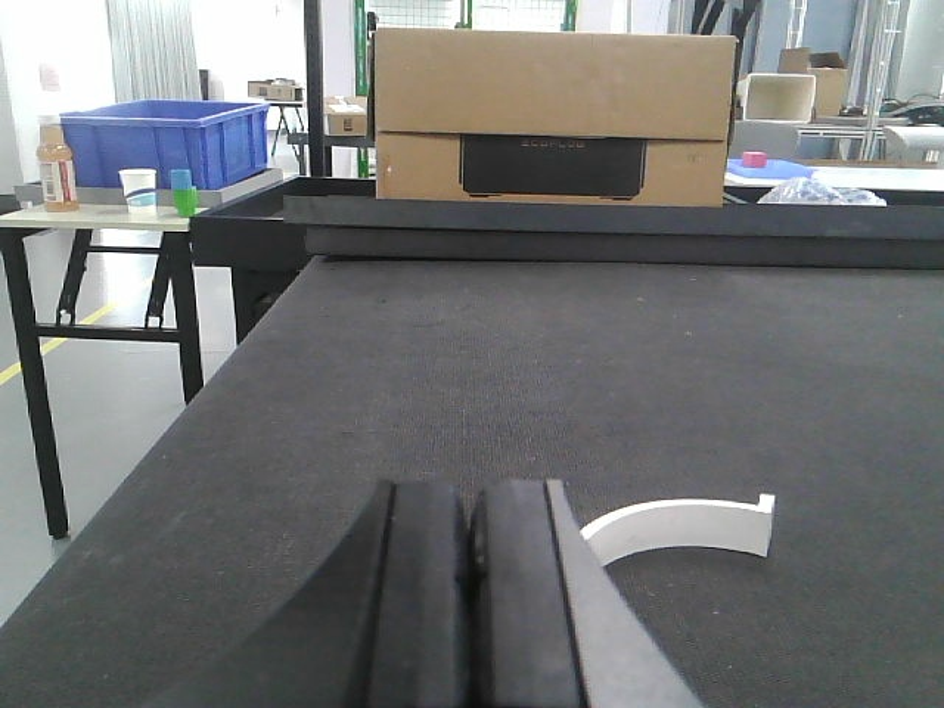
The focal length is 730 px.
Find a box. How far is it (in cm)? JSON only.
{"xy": [553, 117], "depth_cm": 91.5}
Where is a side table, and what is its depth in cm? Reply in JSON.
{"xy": [89, 213], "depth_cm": 133.9}
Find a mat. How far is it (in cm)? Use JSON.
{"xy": [590, 368], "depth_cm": 60.7}
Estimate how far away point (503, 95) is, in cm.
90.7
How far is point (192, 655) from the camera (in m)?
0.31
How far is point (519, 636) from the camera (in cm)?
7.7
